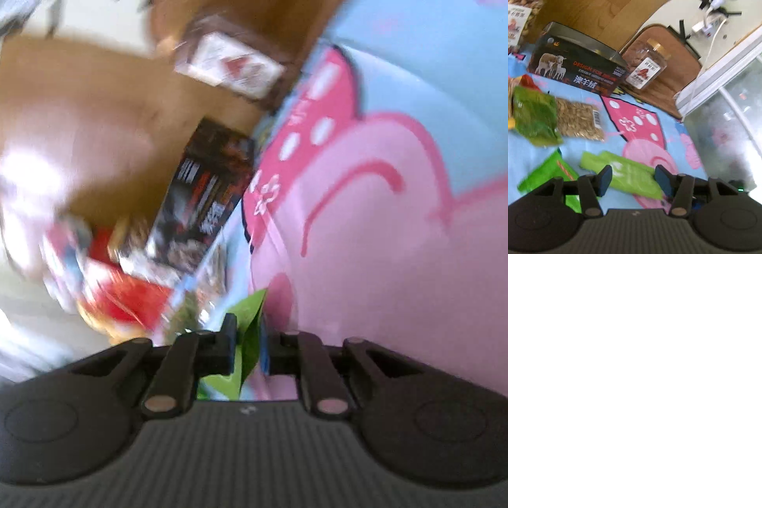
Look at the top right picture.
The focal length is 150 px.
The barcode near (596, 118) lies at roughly 10 in from the camera.
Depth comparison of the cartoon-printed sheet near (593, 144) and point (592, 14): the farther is point (592, 14).
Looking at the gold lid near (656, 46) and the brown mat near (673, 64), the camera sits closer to the gold lid.
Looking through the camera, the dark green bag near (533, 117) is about 6 in away.
